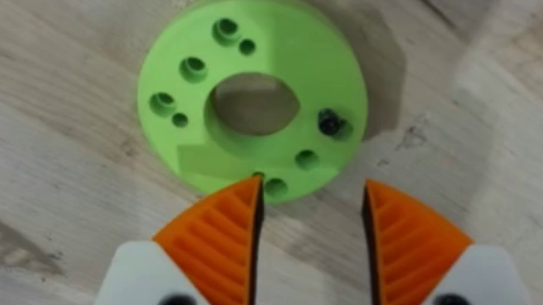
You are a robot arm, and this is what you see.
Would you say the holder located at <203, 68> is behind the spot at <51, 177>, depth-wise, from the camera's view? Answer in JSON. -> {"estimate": false}
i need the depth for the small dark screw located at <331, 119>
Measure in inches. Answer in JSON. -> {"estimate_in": 7.5}
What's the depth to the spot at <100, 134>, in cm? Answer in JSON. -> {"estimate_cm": 22.3}
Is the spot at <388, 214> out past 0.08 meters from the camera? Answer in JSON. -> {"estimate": true}
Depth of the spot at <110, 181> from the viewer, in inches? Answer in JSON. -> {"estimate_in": 9.3}
